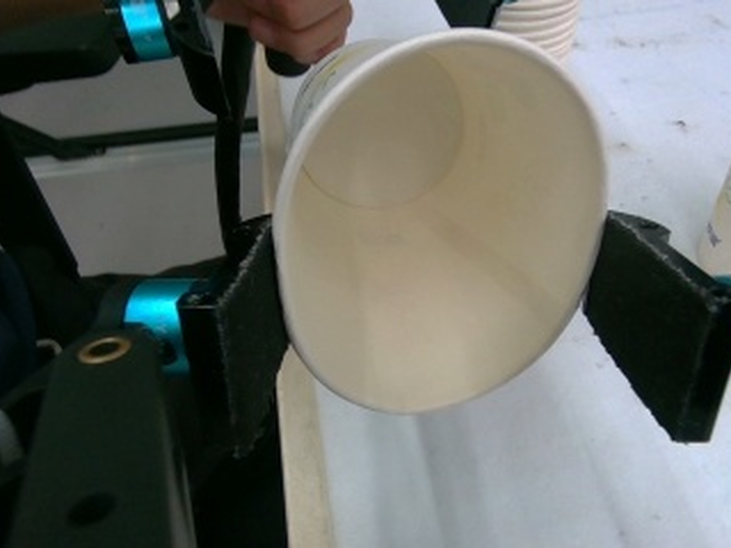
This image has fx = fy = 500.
Find the depth of pixel [407, 473].
A: 0.086 metres
B: 0.272 metres
C: 0.185 metres
D: 0.127 metres
C
Tell me if pixel [69, 254] is farther away than pixel [94, 215].
A: No
B: Yes
A
How far into the scene is pixel [508, 389], counting from the camera?
A: 0.408 metres
B: 0.101 metres
C: 0.203 metres
D: 0.817 metres
C
What's the straight distance from pixel [407, 473] over to pixel [85, 99]?
A: 1.839 metres
B: 1.262 metres
C: 0.866 metres
A
How far into the scene is pixel [124, 396], counting from the camera?
A: 0.063 metres
B: 0.019 metres
C: 0.028 metres
D: 0.042 metres
A
